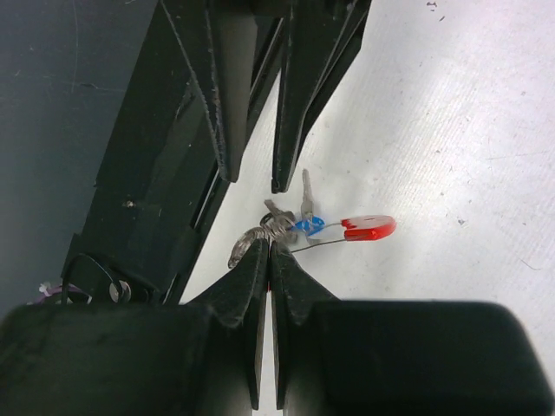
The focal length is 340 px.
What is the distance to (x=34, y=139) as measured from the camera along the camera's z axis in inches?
16.89

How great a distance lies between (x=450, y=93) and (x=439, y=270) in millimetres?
166

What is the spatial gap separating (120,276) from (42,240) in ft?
0.42

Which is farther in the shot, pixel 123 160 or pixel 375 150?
pixel 123 160

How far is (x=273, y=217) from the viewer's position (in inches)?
14.06

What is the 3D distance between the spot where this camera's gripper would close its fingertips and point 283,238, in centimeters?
20.8

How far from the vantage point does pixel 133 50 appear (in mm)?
384

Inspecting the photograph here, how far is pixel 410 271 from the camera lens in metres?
0.33

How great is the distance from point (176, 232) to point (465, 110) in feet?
1.05

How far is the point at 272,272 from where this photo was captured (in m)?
0.12

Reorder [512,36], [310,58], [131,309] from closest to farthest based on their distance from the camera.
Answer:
[131,309], [310,58], [512,36]

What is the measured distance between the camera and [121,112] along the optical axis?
394mm

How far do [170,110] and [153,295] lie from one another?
0.22 meters

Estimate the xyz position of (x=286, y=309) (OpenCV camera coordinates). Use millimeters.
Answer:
(2, 23, 77)

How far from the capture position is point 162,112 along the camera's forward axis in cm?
38.1

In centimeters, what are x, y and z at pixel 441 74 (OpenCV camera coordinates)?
(15.2, -12.2, 31.1)

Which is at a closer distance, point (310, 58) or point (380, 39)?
point (310, 58)

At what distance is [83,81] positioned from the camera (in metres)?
0.40

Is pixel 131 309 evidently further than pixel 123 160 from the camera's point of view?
No

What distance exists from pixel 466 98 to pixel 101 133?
0.39 meters

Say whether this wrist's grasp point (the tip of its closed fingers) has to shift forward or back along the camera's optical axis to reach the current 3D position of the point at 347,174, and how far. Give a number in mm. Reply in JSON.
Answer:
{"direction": "forward", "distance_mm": 190}

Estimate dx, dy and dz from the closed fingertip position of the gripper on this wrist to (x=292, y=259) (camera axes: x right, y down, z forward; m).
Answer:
(0.009, 0.000, -0.029)

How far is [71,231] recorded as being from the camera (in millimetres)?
426

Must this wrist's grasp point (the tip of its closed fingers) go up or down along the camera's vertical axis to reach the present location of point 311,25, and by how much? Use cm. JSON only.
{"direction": "up", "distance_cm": 7.3}

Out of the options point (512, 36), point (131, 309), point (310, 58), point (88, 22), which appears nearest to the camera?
point (131, 309)

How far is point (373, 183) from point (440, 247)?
88mm

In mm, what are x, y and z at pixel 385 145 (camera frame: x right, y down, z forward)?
(106, -59, 328)
